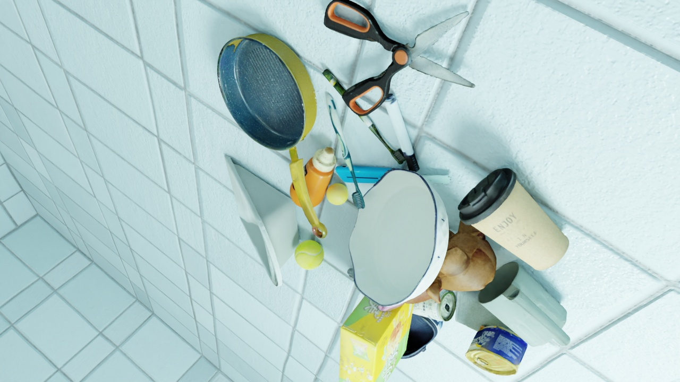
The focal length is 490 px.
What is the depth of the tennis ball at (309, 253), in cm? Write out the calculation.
Edge pixels: (309, 239), (309, 270)
True size parallel to the image plane ≈ 6.7 cm
Size in pixels = 270 - 239 = 31 px
Depth = focal length · true size / size in pixels = 490 · 6.7 / 31 = 105.9 cm
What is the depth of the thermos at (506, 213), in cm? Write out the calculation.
Edge pixels: (476, 185), (555, 264)
True size parallel to the image plane ≈ 14.9 cm
Size in pixels = √((555 - 476)² + (264 - 185)²) = 112 px
Depth = focal length · true size / size in pixels = 490 · 14.9 / 112 = 65.2 cm
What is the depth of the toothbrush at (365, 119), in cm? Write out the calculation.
Edge pixels: (324, 68), (404, 162)
True size parallel to the image plane ≈ 18.7 cm
Size in pixels = √((404 - 324)² + (162 - 68)²) = 123 px
Depth = focal length · true size / size in pixels = 490 · 18.7 / 123 = 74.5 cm
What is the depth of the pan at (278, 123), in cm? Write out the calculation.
Edge pixels: (218, 66), (326, 230)
True size parallel to the image plane ≈ 33.1 cm
Size in pixels = √((326 - 218)² + (230 - 66)²) = 196 px
Depth = focal length · true size / size in pixels = 490 · 33.1 / 196 = 82.8 cm
